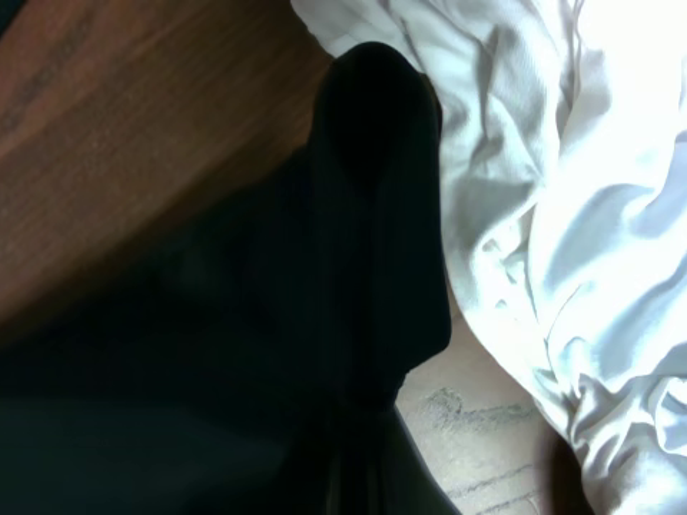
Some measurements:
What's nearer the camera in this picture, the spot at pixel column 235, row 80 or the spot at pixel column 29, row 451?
the spot at pixel column 235, row 80
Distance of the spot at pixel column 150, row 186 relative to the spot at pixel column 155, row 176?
roughly 0.4cm
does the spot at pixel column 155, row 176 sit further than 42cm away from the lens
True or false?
false
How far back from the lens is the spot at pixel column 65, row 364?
roughly 20.2cm
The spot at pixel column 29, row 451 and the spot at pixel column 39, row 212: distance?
roughly 10.8cm
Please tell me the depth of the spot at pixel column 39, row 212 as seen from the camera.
roughly 19.0cm
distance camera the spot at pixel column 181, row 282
roughly 19.7cm
